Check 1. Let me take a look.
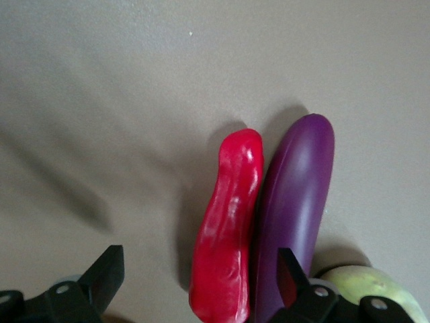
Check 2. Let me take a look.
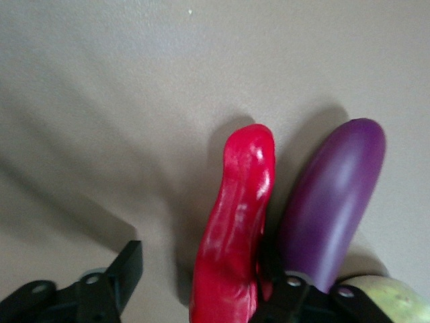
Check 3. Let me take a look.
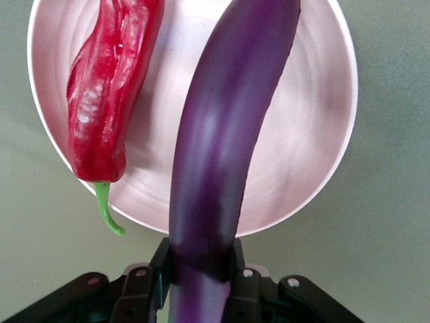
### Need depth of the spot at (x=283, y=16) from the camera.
4.0 inches.

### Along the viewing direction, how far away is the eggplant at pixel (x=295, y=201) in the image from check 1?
6.0 inches.

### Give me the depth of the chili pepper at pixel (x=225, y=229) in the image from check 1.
6.0 inches.

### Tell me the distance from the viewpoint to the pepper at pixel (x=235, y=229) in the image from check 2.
5.1 inches.

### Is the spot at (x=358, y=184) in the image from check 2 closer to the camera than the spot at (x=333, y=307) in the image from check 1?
No.

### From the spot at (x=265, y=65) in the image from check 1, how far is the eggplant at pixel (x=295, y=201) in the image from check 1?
3.4 inches.

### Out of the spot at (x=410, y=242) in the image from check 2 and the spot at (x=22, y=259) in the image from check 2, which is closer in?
The spot at (x=22, y=259) in the image from check 2.

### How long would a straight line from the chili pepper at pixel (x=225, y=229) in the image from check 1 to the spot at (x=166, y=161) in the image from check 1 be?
2.2 inches.

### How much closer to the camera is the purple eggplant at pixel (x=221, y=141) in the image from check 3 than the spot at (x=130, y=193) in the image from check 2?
1.6 inches.

